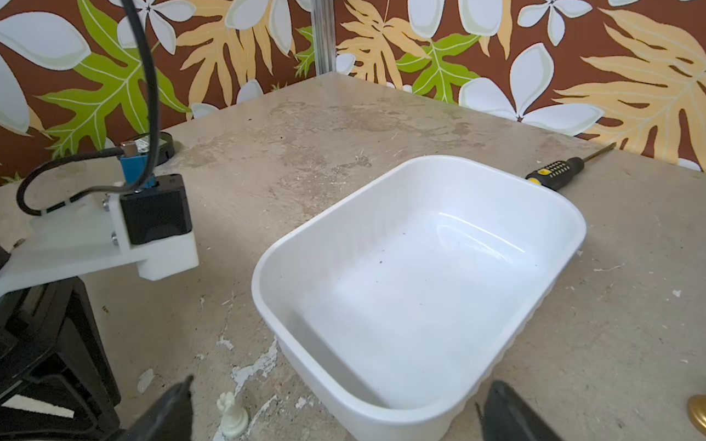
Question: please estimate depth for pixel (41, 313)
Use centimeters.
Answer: Roughly 17.3 centimeters.

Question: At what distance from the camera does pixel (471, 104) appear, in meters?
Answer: Approximately 0.671 meters.

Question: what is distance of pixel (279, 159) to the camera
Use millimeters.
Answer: Pixel (279, 159) sits about 529 millimeters away.

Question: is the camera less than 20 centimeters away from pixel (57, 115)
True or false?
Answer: false

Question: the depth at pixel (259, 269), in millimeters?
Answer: That's 266 millimeters.

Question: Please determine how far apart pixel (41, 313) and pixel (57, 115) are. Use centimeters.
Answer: About 54.4 centimeters.

